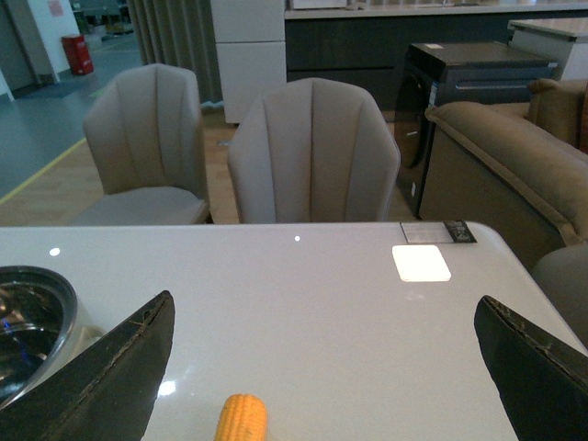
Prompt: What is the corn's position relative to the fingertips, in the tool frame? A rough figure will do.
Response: Left by 0.06 m, down by 0.29 m, forward by 0.15 m

